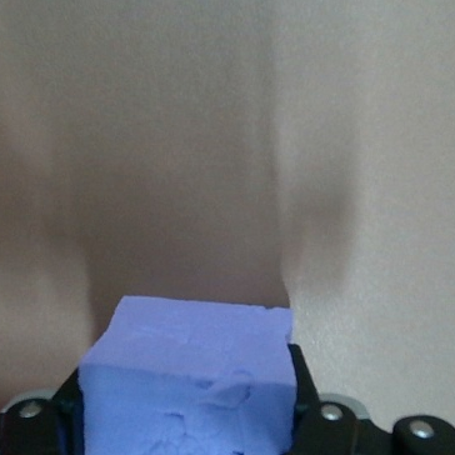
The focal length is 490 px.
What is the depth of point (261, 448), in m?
0.12
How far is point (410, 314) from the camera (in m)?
0.18
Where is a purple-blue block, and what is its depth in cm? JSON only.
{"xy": [189, 381], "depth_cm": 11.8}
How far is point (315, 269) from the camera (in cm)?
17.4
